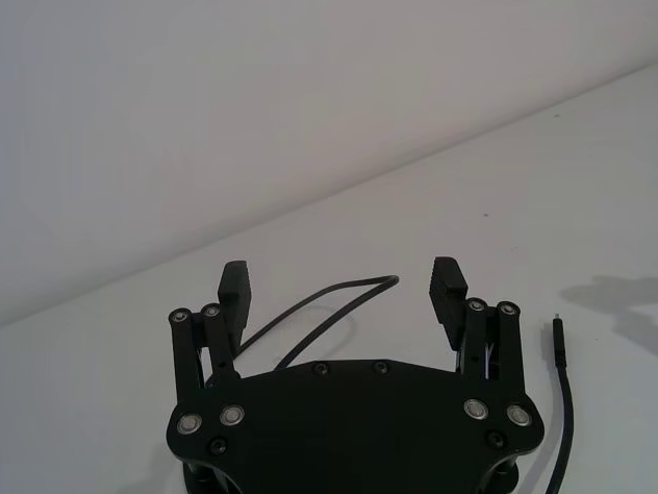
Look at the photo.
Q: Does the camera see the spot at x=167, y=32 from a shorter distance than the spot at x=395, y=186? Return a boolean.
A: true
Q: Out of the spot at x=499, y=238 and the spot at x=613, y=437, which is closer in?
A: the spot at x=613, y=437
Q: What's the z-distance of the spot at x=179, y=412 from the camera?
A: 4.1 in
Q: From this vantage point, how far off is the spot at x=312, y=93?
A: 18.3 in
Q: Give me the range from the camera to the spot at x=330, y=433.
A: 3.9 in
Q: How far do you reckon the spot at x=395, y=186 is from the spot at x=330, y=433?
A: 17.3 in
